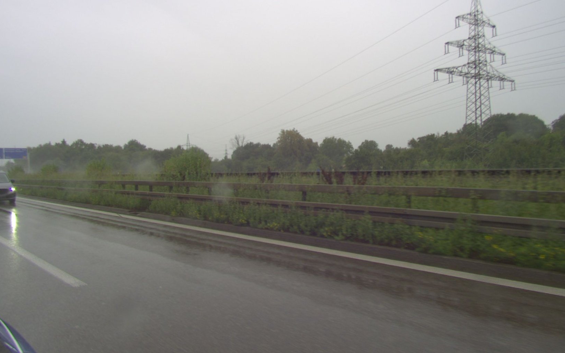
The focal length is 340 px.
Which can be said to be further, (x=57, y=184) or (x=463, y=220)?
(x=57, y=184)

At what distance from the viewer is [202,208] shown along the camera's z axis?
11.0m

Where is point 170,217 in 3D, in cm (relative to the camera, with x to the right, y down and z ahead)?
(-368, 129, 1138)

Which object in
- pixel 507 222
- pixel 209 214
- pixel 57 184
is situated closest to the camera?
pixel 507 222

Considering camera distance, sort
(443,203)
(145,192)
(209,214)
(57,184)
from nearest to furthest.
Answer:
(443,203) < (209,214) < (145,192) < (57,184)

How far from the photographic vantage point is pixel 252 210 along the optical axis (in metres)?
9.16

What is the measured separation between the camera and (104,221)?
51.3 feet

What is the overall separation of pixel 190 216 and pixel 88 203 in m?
8.51

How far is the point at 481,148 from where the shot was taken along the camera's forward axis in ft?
226

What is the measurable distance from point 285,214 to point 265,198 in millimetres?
1227

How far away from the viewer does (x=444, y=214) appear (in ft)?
20.1

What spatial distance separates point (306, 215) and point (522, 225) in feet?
14.0

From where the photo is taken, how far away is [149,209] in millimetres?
12702

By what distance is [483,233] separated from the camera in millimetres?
5670

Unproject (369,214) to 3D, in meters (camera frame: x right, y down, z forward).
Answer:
(1.81, 0.77, 7.16)

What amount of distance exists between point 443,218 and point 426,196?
99cm

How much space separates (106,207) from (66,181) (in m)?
7.03

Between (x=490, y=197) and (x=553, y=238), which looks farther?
(x=490, y=197)

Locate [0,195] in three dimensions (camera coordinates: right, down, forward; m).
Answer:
(-16.16, 1.06, 19.90)

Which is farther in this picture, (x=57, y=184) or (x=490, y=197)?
(x=57, y=184)

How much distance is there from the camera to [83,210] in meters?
14.4

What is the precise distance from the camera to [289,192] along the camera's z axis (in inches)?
352

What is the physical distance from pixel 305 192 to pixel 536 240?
4.84 m
